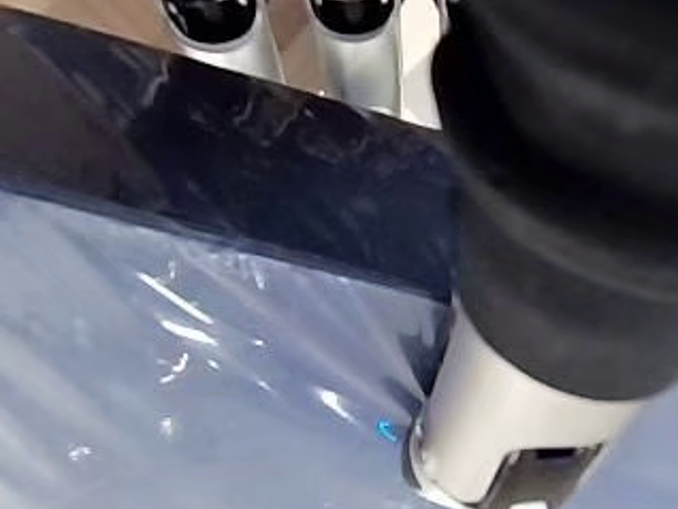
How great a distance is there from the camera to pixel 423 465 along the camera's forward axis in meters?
0.100

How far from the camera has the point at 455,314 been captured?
0.081 meters

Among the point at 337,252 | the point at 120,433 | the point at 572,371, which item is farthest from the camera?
the point at 120,433

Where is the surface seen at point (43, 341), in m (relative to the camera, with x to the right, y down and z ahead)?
(-0.048, 0.015, 0.115)

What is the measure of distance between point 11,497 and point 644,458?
0.418 feet

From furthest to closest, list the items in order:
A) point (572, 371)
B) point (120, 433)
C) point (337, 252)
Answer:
1. point (120, 433)
2. point (337, 252)
3. point (572, 371)

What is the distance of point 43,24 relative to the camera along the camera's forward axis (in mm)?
117

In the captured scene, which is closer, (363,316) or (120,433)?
(363,316)

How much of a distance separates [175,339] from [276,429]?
0.024 metres

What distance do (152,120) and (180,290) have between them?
2.6cm

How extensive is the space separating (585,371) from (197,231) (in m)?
0.056

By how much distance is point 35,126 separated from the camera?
103 millimetres

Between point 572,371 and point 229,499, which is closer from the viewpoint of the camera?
point 572,371

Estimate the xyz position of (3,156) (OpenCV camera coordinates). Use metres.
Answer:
(-0.045, -0.013, 0.099)

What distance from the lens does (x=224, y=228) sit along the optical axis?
9.5 cm

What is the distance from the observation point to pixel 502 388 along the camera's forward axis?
78 mm

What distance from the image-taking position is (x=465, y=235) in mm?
70

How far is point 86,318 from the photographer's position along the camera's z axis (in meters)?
0.109

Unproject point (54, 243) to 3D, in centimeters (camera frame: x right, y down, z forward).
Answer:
(-4.0, -0.1, 10.1)

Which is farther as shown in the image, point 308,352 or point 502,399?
point 308,352

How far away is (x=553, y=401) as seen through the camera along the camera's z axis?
0.076m

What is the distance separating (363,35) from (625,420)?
0.088 metres
